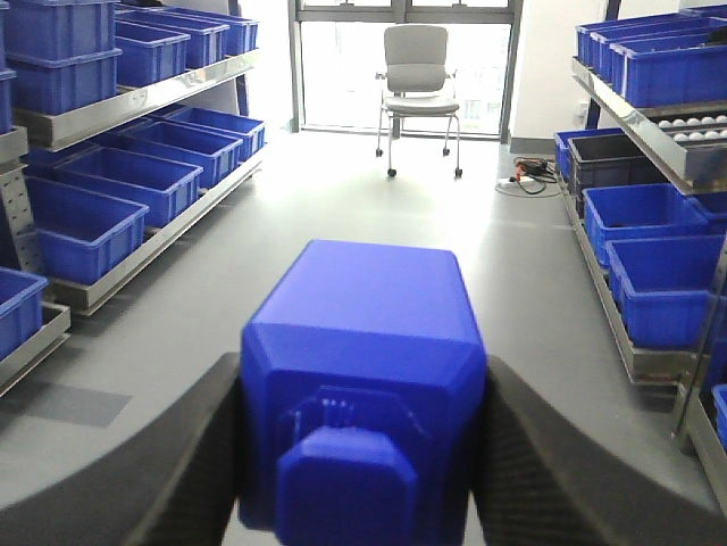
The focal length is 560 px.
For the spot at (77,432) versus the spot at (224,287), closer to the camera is the spot at (77,432).
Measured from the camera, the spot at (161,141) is 291 cm away.
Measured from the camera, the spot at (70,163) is 231 cm away.
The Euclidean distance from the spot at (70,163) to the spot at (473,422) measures 255 cm.
